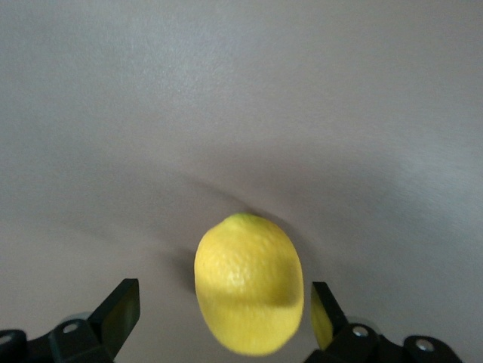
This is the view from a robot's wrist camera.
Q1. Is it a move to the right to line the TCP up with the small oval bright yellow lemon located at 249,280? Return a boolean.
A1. true

